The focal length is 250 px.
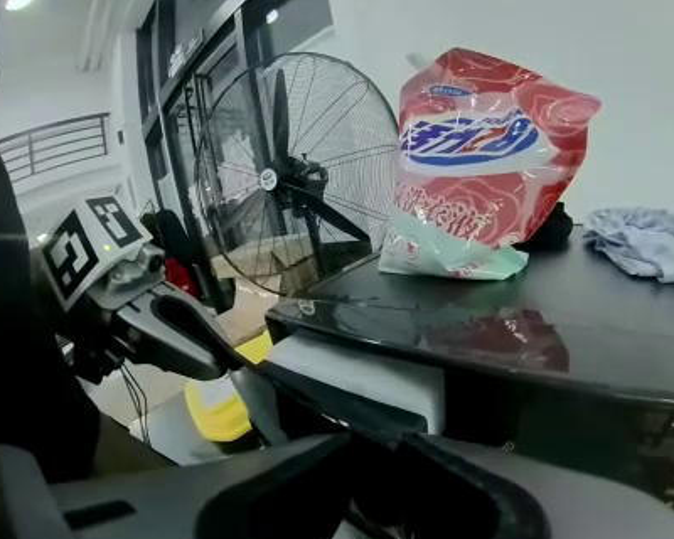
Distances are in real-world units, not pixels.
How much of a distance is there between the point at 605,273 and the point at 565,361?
0.530 feet

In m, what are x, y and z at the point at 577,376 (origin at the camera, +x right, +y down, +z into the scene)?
(0.108, 0.045, 0.077)

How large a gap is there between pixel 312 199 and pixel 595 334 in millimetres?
793

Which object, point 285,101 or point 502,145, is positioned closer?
point 502,145

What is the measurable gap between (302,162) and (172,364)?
754 millimetres

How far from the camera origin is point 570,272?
183 millimetres

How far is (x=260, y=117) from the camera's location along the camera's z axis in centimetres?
166.4

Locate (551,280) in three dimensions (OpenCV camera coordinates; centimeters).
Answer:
(18.8, 0.3, 17.7)

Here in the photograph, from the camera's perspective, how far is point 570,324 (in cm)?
11.4

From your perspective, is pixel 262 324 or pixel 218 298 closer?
pixel 262 324

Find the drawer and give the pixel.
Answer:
(346,379)

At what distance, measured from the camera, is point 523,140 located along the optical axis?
18.2 cm

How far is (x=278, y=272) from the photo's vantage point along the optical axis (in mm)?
1275

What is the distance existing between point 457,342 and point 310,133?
2.683 ft

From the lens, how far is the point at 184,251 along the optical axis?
2.797 m

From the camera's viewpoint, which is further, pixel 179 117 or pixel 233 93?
pixel 179 117

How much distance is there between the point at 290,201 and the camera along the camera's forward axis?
0.851 meters

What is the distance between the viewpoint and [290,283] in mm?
1316
